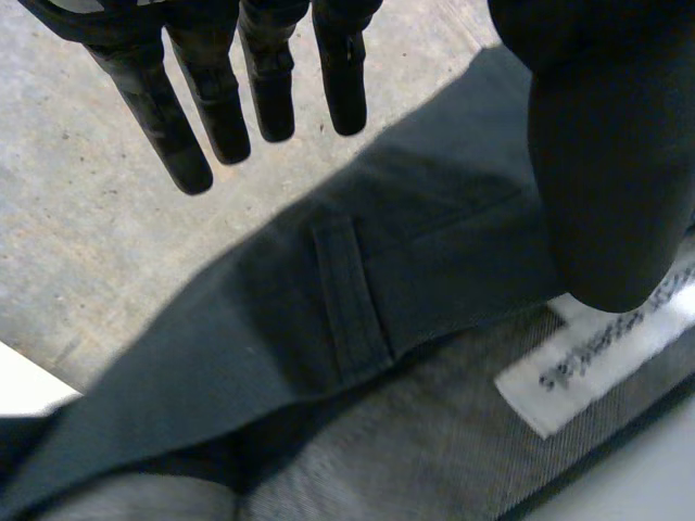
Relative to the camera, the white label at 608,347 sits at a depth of 0.099 metres.
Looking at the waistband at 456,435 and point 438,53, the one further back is point 438,53.
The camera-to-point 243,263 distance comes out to 0.141 metres.
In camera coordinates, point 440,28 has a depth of 0.491 metres.
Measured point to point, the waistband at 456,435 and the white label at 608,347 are 0.041 metres apart.
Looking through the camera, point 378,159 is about 0.166 metres away.
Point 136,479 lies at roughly 0.102 metres from the camera.
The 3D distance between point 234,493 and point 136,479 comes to 0.027 metres.
